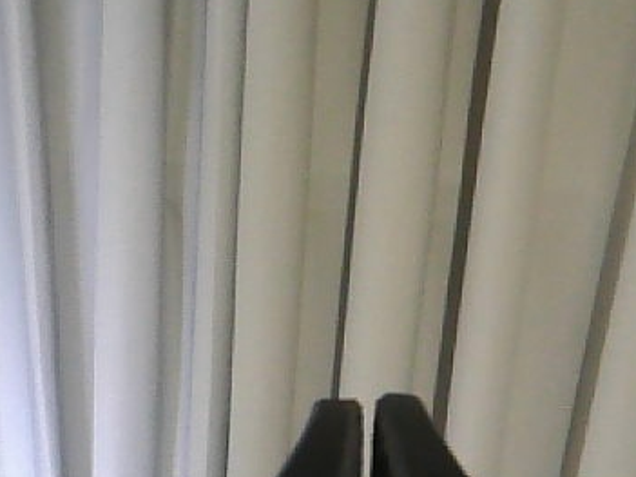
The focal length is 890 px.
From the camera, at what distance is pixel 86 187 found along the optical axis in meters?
0.85

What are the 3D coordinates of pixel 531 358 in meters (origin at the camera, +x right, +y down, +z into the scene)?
(0.206, 0.115, 0.854)

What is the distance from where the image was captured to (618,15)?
0.78 meters

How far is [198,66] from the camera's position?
79.8cm

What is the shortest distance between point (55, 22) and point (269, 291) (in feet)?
0.98

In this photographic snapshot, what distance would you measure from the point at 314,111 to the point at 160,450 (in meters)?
0.38

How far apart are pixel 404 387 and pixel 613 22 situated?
15.15 inches

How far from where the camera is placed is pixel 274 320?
829 mm

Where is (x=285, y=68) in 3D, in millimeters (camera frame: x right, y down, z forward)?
(-28, -147, 774)

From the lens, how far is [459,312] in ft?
2.75

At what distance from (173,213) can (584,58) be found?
0.40 metres

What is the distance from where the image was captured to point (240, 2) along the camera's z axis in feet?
2.51

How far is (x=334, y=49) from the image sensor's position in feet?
2.62

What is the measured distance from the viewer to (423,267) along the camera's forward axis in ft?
2.73

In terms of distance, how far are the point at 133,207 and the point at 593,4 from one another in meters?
0.44

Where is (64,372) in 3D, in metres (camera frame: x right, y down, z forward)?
(-0.242, 0.129, 0.880)

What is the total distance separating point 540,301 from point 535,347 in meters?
0.05

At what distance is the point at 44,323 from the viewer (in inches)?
33.46
